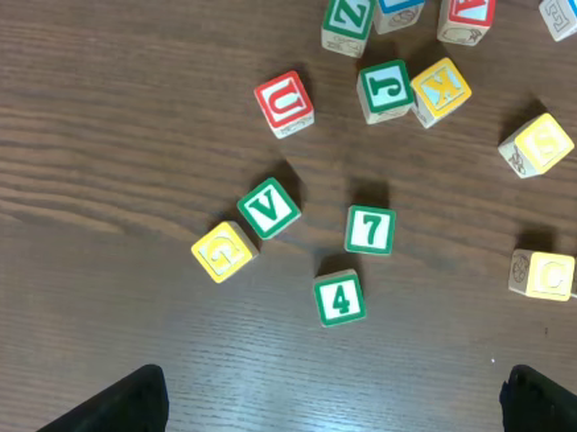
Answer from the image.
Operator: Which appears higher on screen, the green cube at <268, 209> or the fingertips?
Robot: the green cube at <268, 209>
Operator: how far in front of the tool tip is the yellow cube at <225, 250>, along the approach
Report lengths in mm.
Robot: 177 millimetres
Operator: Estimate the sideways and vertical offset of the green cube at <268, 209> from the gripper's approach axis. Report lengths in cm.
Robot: 4.1 centimetres left, 3.4 centimetres down
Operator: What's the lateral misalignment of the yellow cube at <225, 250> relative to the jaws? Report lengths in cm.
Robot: 6.9 centimetres left
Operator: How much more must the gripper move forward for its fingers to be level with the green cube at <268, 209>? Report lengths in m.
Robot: 0.188 metres
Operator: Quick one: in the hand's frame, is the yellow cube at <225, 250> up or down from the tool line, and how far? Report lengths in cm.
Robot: 5.8 centimetres down
